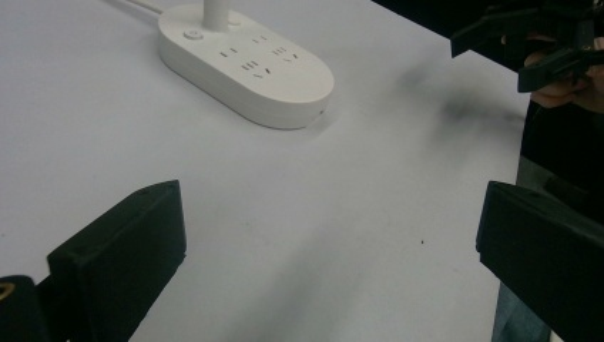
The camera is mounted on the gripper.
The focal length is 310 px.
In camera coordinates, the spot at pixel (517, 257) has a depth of 0.075m.
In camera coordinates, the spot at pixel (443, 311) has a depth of 0.195m.
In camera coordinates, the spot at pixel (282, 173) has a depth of 0.236m.
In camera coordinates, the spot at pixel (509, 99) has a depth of 0.439m.
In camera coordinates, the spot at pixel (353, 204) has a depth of 0.234m.
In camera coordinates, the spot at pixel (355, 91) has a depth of 0.342m.
